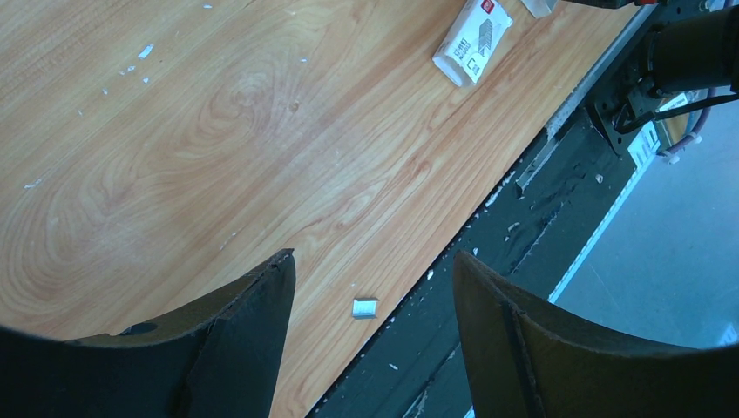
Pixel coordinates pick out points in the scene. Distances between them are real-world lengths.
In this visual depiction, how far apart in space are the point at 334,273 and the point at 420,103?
0.419ft

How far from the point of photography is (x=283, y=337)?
5.12 inches

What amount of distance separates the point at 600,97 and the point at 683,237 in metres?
0.236

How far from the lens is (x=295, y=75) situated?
0.704 feet

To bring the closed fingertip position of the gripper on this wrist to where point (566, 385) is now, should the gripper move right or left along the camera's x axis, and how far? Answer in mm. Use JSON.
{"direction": "right", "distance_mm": 33}

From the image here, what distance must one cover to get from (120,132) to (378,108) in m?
0.142

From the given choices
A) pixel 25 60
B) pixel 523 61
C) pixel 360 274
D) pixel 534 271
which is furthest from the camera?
pixel 534 271

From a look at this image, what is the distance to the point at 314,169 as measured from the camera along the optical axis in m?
0.227

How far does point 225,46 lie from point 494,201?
0.704 ft

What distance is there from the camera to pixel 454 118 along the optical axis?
10.61 inches

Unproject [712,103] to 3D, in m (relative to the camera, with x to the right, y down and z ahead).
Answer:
(0.314, -0.102, 0.348)

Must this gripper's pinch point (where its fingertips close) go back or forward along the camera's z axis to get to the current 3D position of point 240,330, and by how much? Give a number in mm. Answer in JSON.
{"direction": "back", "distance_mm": 62}

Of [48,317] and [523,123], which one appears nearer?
[48,317]

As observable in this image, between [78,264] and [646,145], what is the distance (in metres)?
0.471

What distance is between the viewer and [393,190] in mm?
254

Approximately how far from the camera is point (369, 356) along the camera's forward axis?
0.860ft

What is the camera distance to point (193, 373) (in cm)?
6.4

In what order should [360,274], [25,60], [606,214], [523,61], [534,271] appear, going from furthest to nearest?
[606,214] > [534,271] > [523,61] > [360,274] > [25,60]

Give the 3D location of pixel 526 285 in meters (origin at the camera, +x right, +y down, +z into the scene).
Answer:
(0.129, 0.062, 0.321)

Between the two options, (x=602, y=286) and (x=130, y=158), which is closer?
(x=130, y=158)

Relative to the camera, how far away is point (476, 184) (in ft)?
0.941

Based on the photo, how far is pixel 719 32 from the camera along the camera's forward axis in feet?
0.960

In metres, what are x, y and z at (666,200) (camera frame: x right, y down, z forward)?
(0.316, -0.013, 0.407)

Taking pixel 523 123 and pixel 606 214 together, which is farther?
pixel 606 214

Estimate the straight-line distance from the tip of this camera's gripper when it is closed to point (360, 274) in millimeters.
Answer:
105

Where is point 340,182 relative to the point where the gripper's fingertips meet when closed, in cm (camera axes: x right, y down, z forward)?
(-2.1, -3.6, 8.7)

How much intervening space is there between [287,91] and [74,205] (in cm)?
11.9
